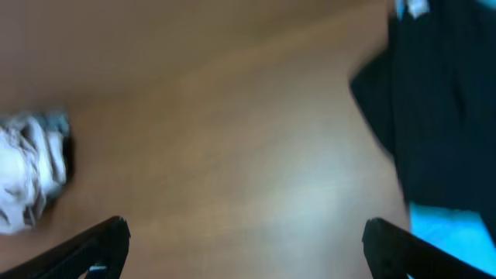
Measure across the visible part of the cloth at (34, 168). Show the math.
True size ~ 28.7 cm
Endpoints: (34, 116), (34, 225)
Size in the image = 225 - 116 = 109 px
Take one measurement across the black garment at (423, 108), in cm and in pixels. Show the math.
True size ~ 33.4 cm
Endpoints: (423, 15), (423, 204)
Size in the image = 204 - 15 = 189 px
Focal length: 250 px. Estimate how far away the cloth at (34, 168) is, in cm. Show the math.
Distance = focal length * true size / size in the image = 250 * 28.7 / 109 = 65.8 cm
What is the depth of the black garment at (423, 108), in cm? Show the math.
Distance = focal length * true size / size in the image = 250 * 33.4 / 189 = 44.2 cm
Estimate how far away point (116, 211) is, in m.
0.606
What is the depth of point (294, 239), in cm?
46.0
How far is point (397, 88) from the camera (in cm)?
44.5
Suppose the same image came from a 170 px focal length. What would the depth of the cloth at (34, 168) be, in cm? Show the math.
Distance = focal length * true size / size in the image = 170 * 28.7 / 109 = 44.8 cm
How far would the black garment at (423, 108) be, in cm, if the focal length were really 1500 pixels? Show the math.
Distance = focal length * true size / size in the image = 1500 * 33.4 / 189 = 265.1 cm
